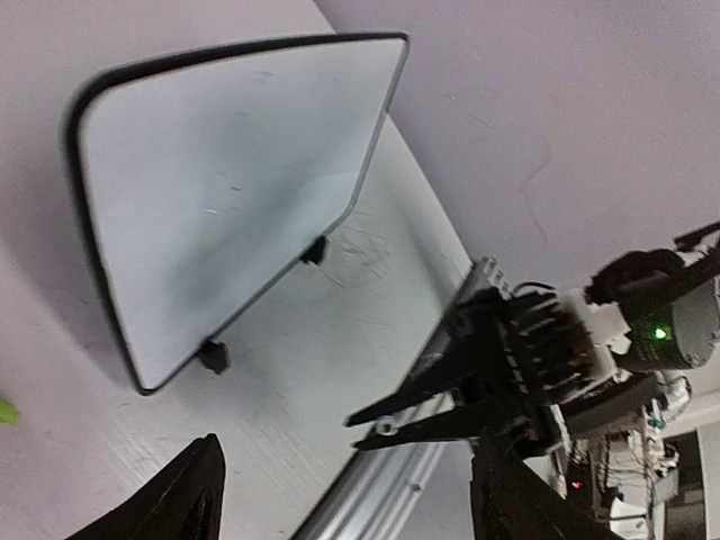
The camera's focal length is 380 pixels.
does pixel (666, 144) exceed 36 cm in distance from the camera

yes

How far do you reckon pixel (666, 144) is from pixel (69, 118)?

72.1 cm

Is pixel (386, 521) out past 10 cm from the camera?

yes

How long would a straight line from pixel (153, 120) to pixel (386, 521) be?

41.2 cm

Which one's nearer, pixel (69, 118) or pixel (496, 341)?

pixel (69, 118)

